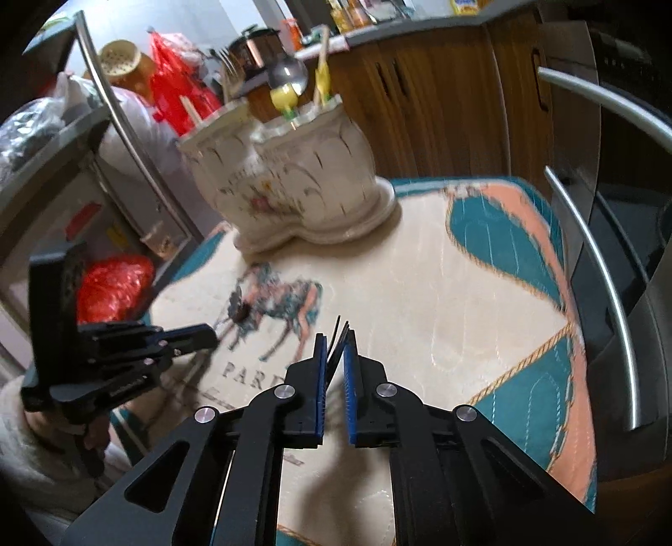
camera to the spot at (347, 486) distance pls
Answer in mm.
Somewhere near 97 mm.
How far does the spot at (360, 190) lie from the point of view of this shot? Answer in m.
Estimated at 0.197 m.
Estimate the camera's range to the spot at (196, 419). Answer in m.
That's 0.062 m.
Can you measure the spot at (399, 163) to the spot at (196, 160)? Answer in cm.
About 98.6 cm, straight-line.
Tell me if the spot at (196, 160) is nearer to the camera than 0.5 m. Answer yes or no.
Yes.
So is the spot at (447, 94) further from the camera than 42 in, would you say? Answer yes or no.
No.
